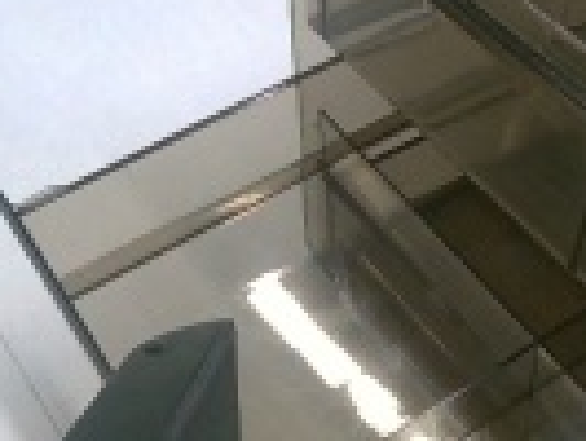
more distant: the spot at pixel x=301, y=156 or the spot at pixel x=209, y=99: the spot at pixel x=209, y=99
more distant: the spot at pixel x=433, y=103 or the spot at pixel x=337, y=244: the spot at pixel x=337, y=244
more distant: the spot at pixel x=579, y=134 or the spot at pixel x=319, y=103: the spot at pixel x=319, y=103
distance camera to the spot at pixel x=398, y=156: 20.0 centimeters
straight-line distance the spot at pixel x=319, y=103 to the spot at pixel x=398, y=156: 1.9 centimeters
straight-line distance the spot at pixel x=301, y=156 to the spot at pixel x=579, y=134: 8.4 centimeters
